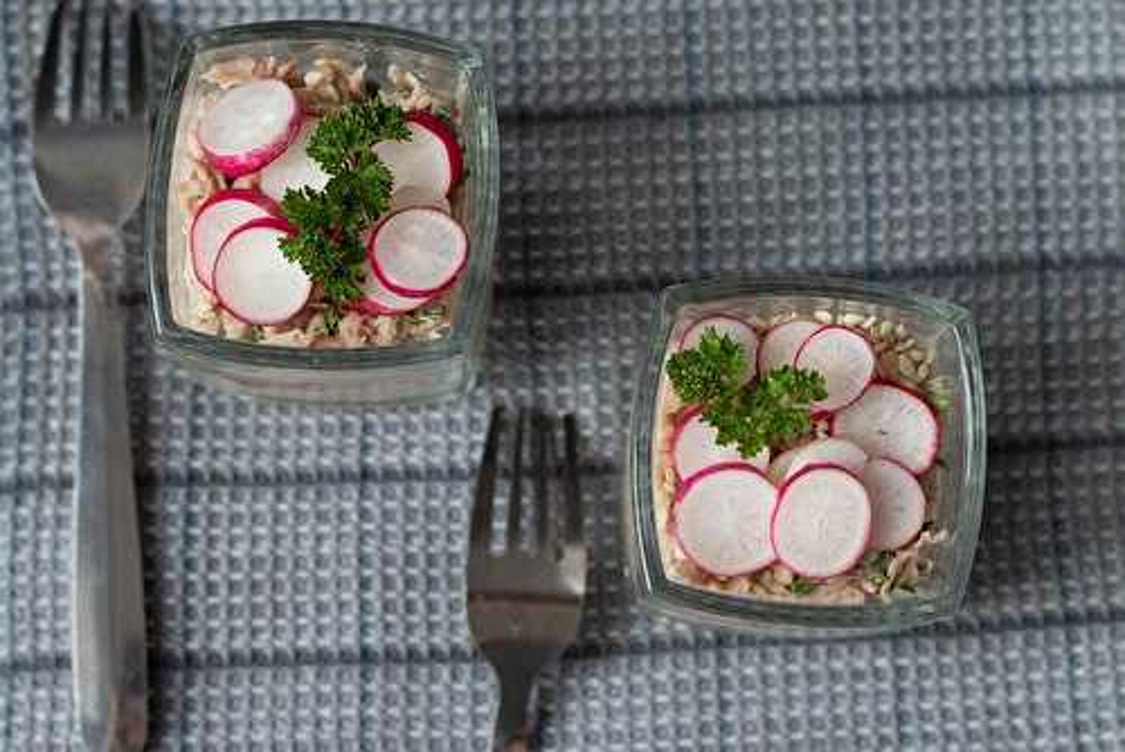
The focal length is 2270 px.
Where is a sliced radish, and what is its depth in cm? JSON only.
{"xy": [725, 518], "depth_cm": 48.0}
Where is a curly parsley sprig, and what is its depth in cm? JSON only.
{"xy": [343, 199], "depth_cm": 47.1}
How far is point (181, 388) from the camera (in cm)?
54.1
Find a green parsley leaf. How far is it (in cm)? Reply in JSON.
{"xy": [745, 401], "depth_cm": 47.5}
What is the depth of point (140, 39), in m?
0.539
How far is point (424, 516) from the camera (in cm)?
54.0
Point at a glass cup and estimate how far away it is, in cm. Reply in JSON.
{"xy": [334, 363], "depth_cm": 48.3}
